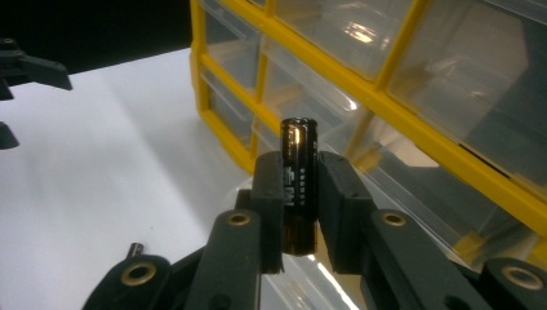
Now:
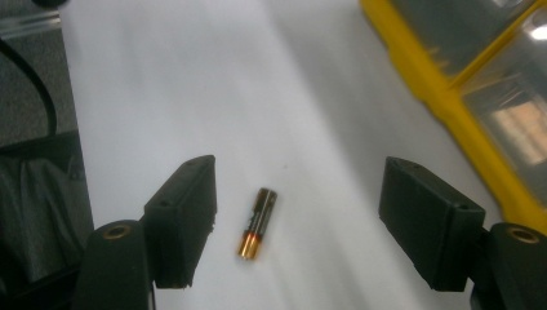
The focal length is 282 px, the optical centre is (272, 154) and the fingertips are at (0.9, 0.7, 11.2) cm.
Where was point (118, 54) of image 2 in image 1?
[24, 175]
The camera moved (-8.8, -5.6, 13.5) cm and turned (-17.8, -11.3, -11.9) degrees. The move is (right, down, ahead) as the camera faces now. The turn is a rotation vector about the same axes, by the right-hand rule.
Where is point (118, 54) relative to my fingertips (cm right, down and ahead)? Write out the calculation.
Same point in image 1: (24, 175)
Lens distortion: small, but the shift is too small to rely on once the turn is undone
Depth ≈ 24.9 cm
Right of the camera ≈ -13.8 cm
Down from the camera ≈ -8.9 cm
Offset = (right, down, depth) − fingertips = (-13.8, -8.9, 24.9) − (0.9, 0.7, 11.2) = (-14.7, -9.6, 13.7) cm
Is that point where the fingertips would close? no
